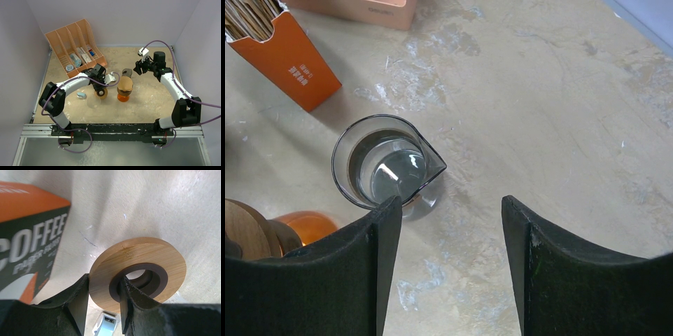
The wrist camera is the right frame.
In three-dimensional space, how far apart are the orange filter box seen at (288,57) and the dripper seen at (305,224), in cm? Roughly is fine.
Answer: roughly 16 cm
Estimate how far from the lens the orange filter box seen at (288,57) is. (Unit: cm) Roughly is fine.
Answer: roughly 25 cm
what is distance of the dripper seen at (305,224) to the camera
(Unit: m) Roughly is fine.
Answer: roughly 0.28 m
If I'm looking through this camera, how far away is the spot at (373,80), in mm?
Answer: roughly 350 mm
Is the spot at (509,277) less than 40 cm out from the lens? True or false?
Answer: true
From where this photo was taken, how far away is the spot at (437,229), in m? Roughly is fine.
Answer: roughly 0.32 m
